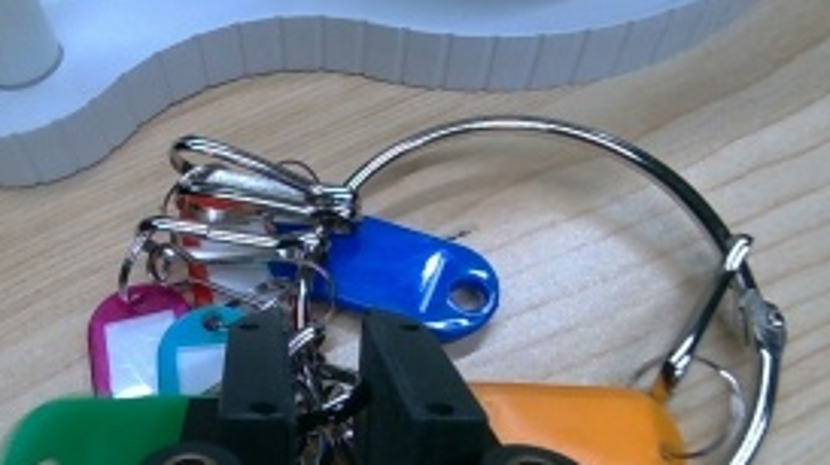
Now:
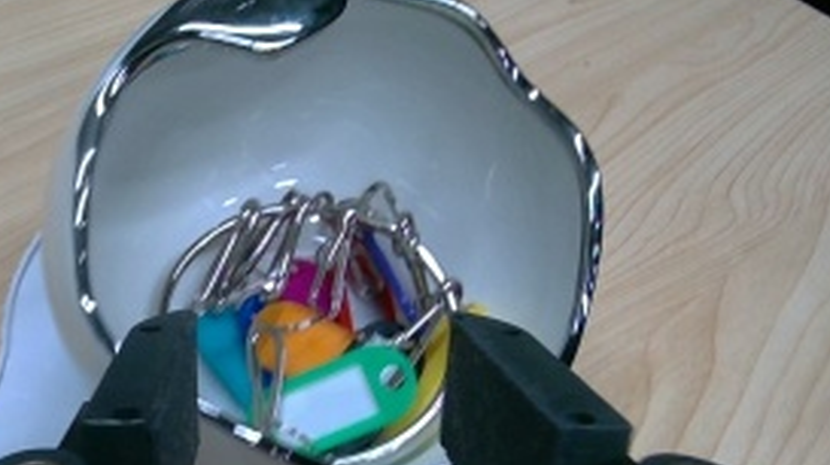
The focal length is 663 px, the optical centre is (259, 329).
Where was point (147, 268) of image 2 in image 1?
out of view
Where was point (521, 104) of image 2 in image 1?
out of view
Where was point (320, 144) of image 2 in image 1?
out of view
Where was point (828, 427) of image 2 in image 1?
out of view
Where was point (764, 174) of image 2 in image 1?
out of view
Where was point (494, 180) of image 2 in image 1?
out of view
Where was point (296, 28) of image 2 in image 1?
out of view
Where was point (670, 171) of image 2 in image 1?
out of view
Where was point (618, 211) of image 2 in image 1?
out of view
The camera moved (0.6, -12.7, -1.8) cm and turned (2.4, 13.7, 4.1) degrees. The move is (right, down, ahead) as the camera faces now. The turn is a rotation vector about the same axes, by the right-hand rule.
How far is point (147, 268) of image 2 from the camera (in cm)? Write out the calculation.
In image 1: out of view, so can't triangulate
Depth ≈ 19.8 cm
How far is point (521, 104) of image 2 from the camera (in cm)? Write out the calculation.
In image 1: out of view, so can't triangulate
Depth ≈ 17.2 cm
